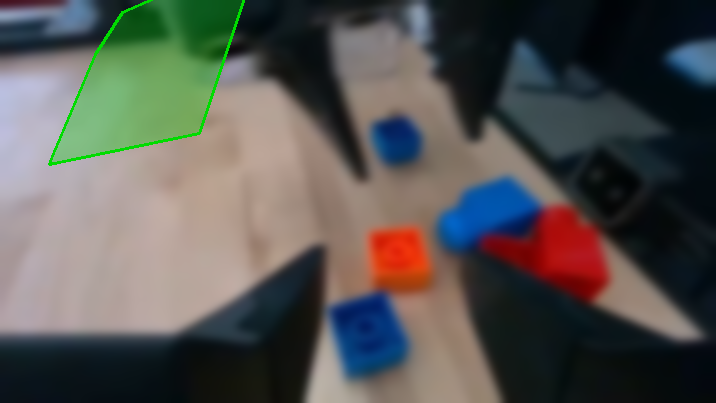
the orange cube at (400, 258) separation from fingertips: 0.11 metres
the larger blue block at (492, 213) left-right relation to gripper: Right
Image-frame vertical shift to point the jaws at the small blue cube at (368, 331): Down
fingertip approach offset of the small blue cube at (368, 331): 0.05 metres
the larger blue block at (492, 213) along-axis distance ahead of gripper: 0.11 metres
